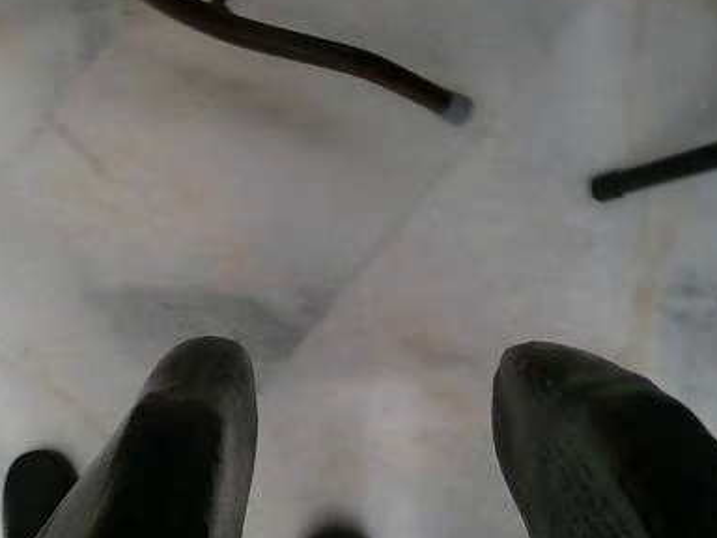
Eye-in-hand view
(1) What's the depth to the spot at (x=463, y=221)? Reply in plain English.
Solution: The depth of the spot at (x=463, y=221) is 0.695 m.
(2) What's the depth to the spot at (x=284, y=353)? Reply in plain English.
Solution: The depth of the spot at (x=284, y=353) is 0.662 m.
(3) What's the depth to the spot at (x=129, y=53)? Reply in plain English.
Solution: The depth of the spot at (x=129, y=53) is 0.713 m.
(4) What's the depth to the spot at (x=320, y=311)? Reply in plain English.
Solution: The depth of the spot at (x=320, y=311) is 0.671 m.
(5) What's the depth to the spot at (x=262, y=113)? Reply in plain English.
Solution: The depth of the spot at (x=262, y=113) is 0.705 m.
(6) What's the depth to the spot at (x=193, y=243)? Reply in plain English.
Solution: The depth of the spot at (x=193, y=243) is 0.677 m.
